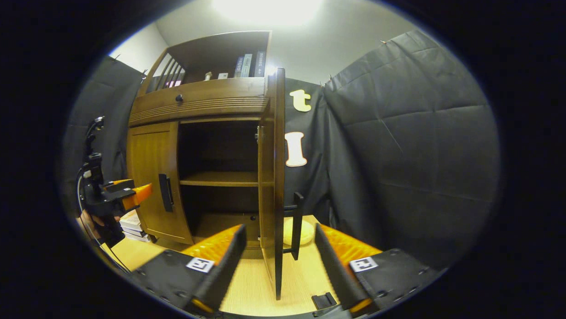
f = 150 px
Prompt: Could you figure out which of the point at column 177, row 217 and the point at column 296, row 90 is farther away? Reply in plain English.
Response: The point at column 296, row 90.

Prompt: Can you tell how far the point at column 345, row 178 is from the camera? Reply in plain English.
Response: 97.8 centimeters, roughly.

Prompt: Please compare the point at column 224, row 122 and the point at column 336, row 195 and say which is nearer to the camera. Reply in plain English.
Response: Going with the point at column 224, row 122.

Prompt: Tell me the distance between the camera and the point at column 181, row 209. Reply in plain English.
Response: The point at column 181, row 209 sits about 38.8 centimeters away.

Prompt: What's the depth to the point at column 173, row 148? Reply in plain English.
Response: 38.1 centimeters.

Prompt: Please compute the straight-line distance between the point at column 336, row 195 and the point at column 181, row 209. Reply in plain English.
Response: I get 98.0 centimeters.

